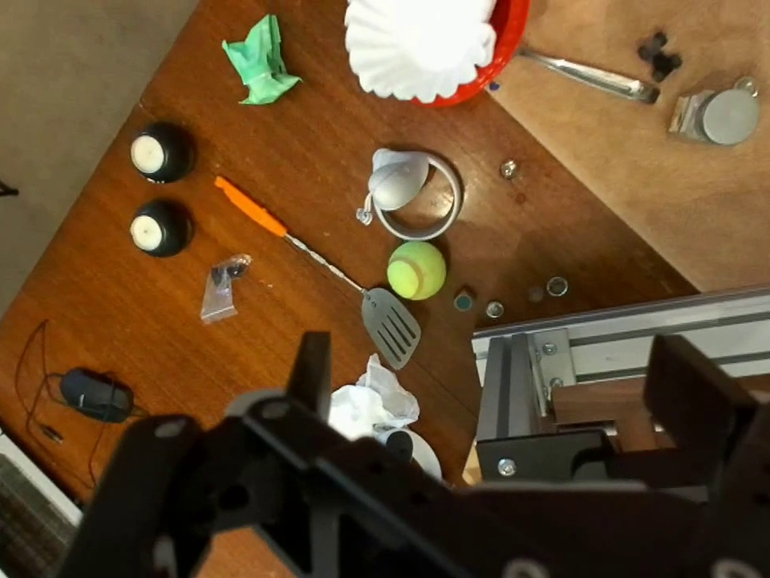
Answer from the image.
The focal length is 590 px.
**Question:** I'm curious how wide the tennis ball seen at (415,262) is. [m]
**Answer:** 0.061

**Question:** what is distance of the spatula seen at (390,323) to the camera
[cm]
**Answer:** 67.0

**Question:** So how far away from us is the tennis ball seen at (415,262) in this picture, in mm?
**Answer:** 606

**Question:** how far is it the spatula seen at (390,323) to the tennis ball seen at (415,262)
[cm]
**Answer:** 9.6

